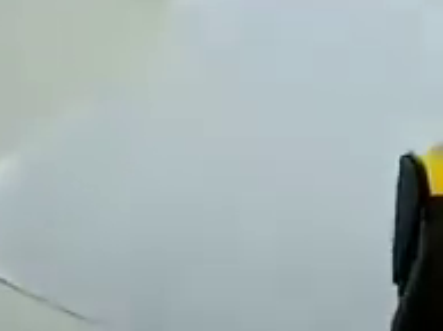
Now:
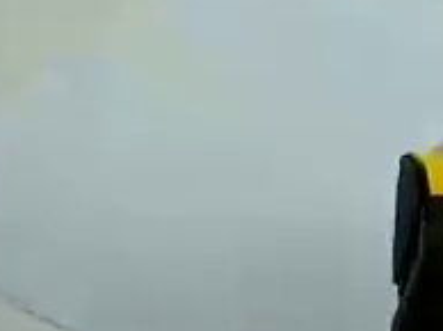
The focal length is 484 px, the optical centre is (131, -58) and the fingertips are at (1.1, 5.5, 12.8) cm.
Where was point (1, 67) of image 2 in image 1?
[27, 97]
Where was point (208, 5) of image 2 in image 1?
[221, 25]
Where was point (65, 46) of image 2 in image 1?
[86, 74]
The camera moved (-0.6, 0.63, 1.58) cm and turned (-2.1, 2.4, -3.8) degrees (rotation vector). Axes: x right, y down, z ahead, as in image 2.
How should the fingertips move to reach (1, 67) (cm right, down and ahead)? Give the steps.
In image 1: (27, 97)
Lens distortion: too large to triangulate
Estimated depth ≈ 23.0 cm
Right of the camera ≈ -6.5 cm
Down from the camera ≈ 6.2 cm
Offset = (right, down, depth) − fingertips = (-6.5, 6.2, 23.0) − (1.1, 5.5, 12.8) = (-7.6, 0.7, 10.2) cm
Between the fingers? no
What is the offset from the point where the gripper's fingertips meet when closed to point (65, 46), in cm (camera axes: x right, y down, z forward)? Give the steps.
In image 1: (86, 74)
Lens distortion: small
Corrected for the turn = (86, 74) rotated by (2.1, -2.4, 3.8) degrees = (58, 52)
Disparity in x = 58 − 65 = -7 px, too small to triangulate
Estimated depth ≈ 24.8 cm
Right of the camera ≈ -3.5 cm
Down from the camera ≈ 5.5 cm
Offset = (right, down, depth) − fingertips = (-3.5, 5.5, 24.8) − (1.1, 5.5, 12.8) = (-4.6, 0.0, 12.0) cm
Between the fingers? no
